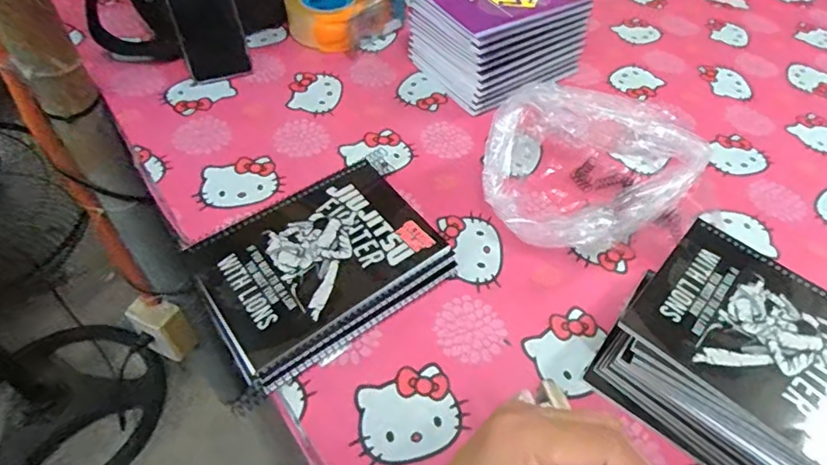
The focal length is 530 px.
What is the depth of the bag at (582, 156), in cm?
56.2
